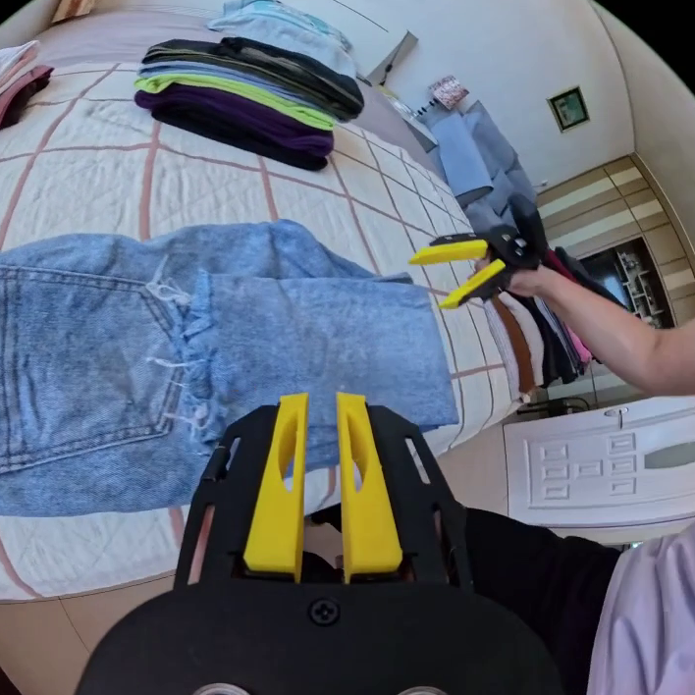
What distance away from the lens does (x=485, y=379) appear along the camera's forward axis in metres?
0.68

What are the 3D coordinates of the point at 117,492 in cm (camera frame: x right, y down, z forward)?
(-18.5, 10.9, 15.0)

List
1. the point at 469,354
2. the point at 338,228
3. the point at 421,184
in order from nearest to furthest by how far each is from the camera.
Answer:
the point at 338,228, the point at 469,354, the point at 421,184

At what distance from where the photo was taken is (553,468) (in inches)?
68.57

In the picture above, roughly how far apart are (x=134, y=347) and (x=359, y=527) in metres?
0.23

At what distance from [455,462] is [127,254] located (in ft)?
6.13

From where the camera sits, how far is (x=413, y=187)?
0.82 meters

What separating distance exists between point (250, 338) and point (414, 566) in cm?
25.5

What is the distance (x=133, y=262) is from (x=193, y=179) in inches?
7.80

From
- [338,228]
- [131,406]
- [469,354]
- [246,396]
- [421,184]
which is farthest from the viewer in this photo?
[421,184]

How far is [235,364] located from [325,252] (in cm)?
19.6

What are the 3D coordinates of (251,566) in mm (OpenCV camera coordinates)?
(-22, 52, 50)

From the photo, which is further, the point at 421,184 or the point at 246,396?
the point at 421,184

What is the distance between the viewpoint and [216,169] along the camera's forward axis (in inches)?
13.77

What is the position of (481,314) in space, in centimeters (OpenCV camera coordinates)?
(40.3, -11.0, 79.4)

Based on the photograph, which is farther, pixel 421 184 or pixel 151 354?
pixel 421 184

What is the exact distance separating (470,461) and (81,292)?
82.53 inches

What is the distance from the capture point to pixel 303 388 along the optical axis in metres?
0.29

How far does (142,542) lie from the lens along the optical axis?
15.3 centimetres

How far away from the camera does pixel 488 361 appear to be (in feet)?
2.37

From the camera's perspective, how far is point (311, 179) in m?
0.48

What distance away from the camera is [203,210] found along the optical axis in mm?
312
